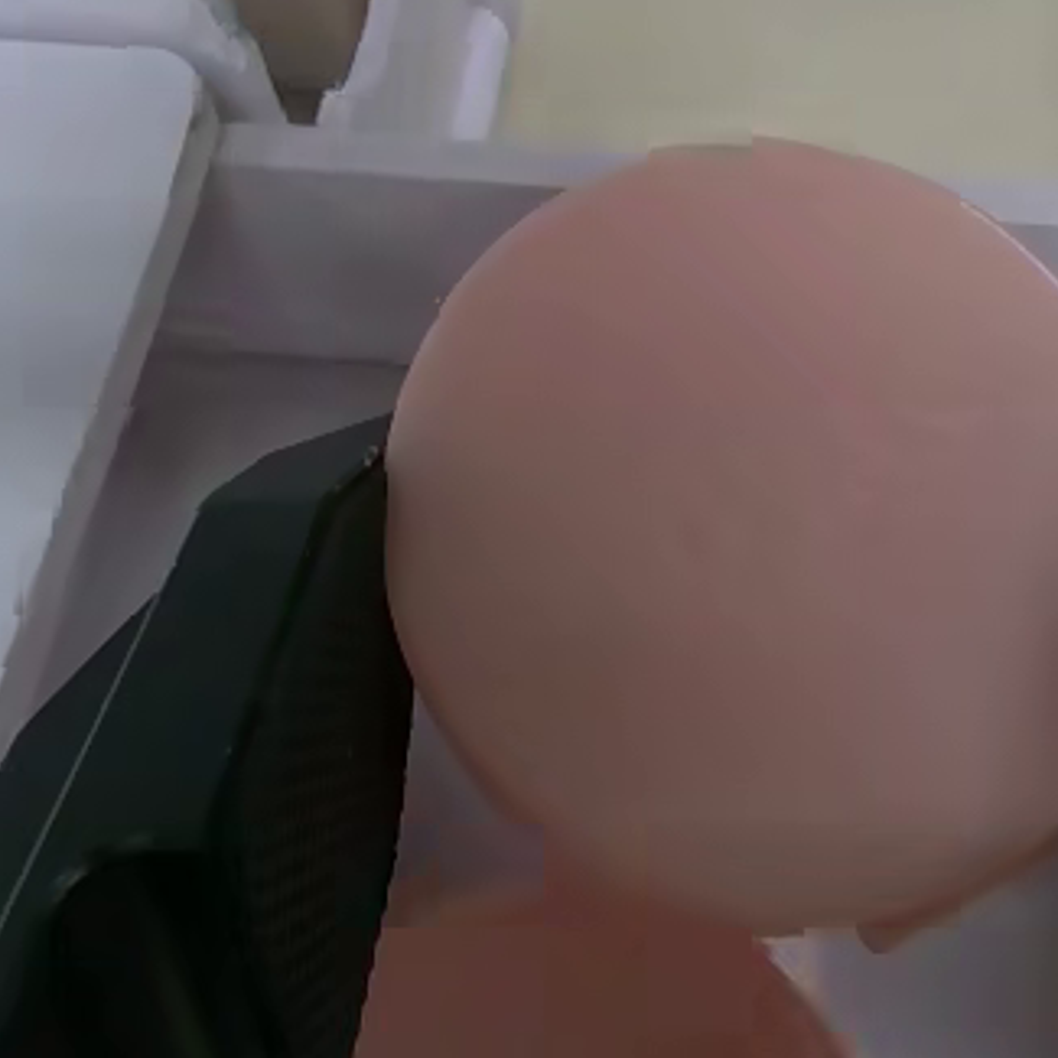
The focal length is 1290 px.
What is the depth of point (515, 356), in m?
0.090
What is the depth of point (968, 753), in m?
0.081
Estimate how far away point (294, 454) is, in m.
0.093
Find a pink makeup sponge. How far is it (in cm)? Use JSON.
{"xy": [782, 558], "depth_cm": 8.5}
